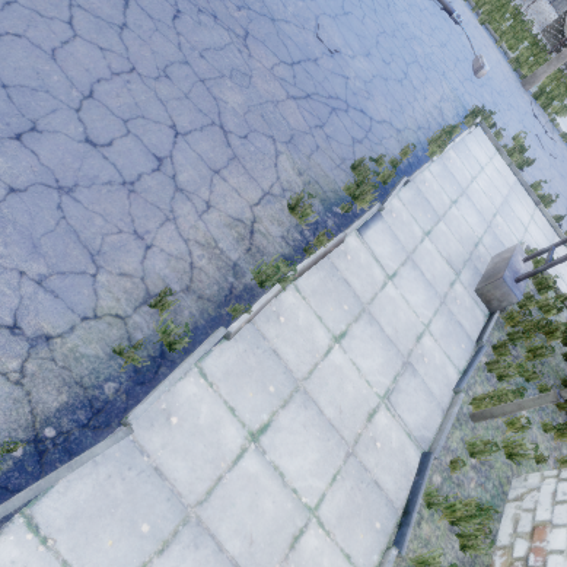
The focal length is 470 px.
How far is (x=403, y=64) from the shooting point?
12.7 meters

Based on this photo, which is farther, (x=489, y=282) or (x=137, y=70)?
(x=489, y=282)

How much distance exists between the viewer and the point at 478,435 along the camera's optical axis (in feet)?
22.6

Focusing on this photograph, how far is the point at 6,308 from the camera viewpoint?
12.3ft

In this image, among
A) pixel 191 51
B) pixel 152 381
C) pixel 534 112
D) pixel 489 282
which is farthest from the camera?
pixel 534 112

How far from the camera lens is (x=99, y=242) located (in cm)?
462

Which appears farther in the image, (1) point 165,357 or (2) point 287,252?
(2) point 287,252

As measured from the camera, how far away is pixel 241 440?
459 centimetres

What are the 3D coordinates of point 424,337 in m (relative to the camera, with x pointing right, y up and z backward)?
(2.25, -0.90, -7.61)

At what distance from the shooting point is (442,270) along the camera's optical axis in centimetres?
901

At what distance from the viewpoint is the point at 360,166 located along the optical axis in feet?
27.5

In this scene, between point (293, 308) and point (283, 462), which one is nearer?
point (283, 462)

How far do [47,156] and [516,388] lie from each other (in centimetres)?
807

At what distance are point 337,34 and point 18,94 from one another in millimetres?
7964

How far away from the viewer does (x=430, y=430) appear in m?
6.59

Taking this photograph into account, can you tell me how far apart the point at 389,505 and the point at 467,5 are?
71.2ft

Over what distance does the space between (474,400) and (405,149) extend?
519cm

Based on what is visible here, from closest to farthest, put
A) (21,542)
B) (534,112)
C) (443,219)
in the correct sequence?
(21,542) < (443,219) < (534,112)

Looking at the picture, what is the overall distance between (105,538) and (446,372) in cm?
577

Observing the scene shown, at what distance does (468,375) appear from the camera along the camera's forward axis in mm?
7653

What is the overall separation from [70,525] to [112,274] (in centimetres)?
229

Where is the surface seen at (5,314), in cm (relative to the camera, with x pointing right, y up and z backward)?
(-232, -26, -373)

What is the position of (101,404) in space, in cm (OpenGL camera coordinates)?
(-159, -106, -388)
